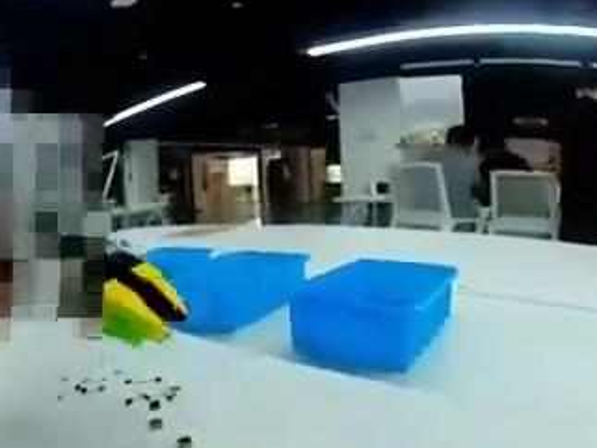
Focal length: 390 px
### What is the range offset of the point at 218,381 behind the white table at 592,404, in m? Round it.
approx. 0.1 meters

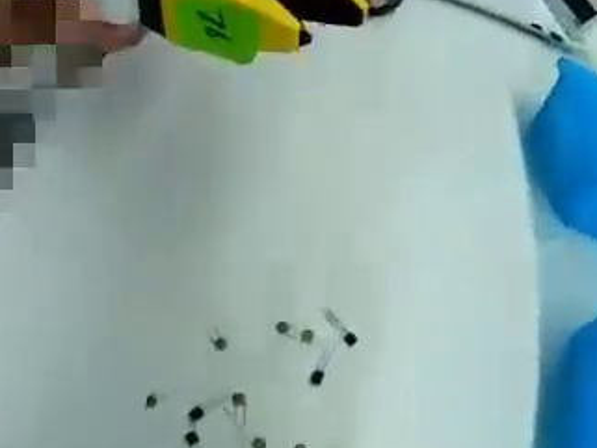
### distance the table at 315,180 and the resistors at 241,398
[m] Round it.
approx. 0.1 meters

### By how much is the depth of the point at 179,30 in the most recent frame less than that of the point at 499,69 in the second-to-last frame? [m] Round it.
4.2 meters

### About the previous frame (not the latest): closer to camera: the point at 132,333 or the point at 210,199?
the point at 132,333

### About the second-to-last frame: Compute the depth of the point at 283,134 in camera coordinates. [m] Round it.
approx. 4.8 meters

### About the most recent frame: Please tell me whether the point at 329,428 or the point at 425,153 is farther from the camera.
the point at 425,153

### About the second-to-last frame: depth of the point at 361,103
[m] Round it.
approx. 5.1 meters

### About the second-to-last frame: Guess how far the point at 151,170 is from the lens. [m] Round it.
approx. 4.6 meters

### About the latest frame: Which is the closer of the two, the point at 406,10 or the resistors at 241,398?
the resistors at 241,398

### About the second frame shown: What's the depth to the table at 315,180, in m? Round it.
approx. 0.2 meters

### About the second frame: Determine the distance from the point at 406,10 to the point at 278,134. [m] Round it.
approx. 0.2 meters

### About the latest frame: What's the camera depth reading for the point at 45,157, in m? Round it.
approx. 0.2 meters

